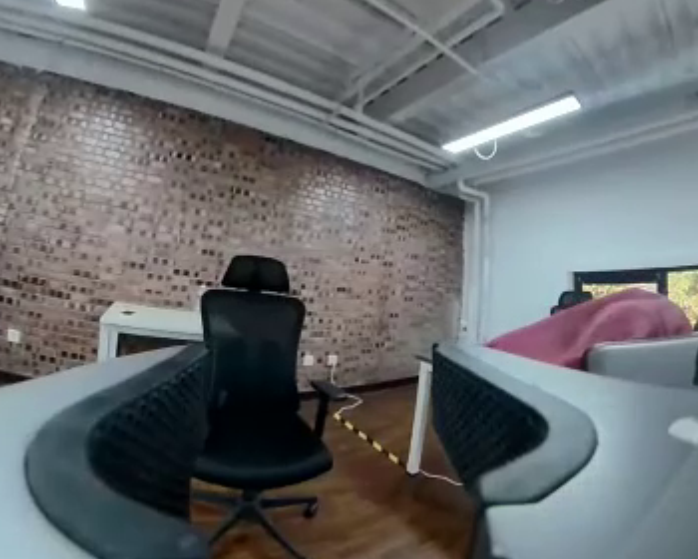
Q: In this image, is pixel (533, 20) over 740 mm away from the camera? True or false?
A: true
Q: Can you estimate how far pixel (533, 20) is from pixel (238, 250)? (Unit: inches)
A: 105 in
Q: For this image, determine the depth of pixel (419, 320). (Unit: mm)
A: 3488 mm
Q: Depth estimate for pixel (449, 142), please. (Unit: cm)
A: 232 cm
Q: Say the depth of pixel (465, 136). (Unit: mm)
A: 2177 mm
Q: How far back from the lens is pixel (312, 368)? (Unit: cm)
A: 272 cm
